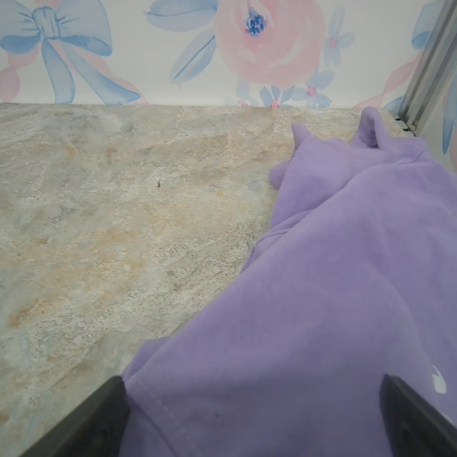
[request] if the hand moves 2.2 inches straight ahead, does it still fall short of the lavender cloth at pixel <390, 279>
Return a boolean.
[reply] true
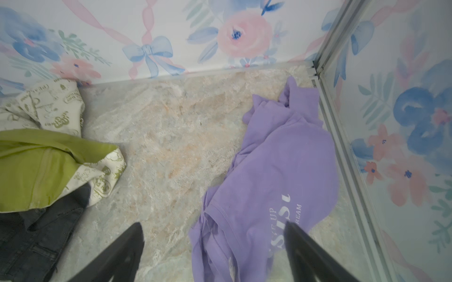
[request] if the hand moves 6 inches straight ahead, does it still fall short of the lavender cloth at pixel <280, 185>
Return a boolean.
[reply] true
